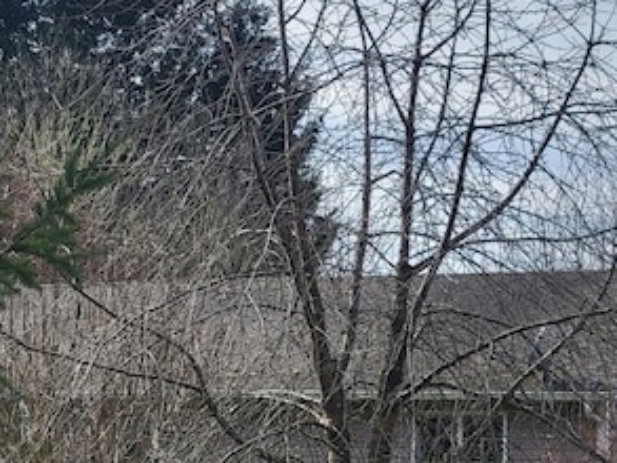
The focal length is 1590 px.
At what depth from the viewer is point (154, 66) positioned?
37.3 feet

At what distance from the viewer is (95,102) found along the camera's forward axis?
56.8ft

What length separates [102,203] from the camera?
14076 millimetres

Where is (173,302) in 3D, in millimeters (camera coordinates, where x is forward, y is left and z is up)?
(10389, 883, -461)

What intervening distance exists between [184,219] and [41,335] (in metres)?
4.65

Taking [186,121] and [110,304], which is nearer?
[186,121]

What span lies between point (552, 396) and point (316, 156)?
7.08ft

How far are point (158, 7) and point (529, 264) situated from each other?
295 centimetres

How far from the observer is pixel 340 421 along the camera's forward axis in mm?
10397

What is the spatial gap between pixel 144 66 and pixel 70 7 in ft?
44.2

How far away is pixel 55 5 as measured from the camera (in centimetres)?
2630

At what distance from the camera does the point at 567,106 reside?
32.4 feet

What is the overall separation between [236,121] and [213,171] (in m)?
0.37

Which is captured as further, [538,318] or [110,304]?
[110,304]

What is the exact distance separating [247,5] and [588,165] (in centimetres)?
247

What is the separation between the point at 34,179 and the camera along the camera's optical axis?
11878 millimetres

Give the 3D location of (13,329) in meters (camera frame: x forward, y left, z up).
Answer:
(15.26, 2.85, -0.94)

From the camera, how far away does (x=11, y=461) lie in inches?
594

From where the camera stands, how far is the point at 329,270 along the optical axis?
34.0 feet

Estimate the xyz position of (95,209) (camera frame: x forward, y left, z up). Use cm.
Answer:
(1415, 190, 20)
